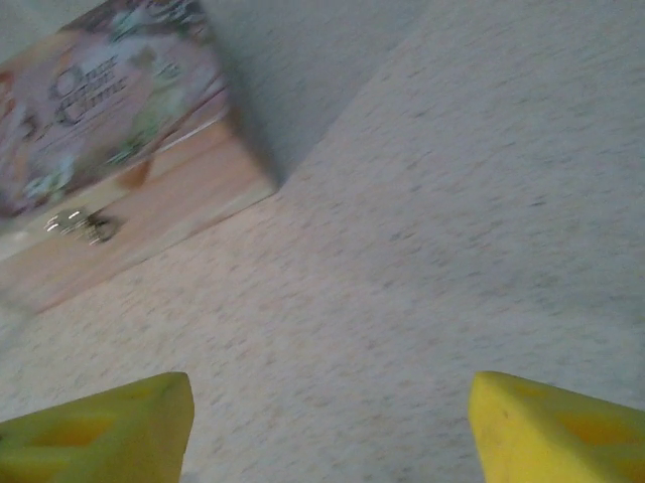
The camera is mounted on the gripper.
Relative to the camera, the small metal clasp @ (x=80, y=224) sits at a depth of 0.245 meters.
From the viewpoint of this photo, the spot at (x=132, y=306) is 0.291 meters away.
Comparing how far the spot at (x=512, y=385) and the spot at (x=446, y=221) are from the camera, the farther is the spot at (x=446, y=221).
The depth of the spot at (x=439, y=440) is 0.203 meters.
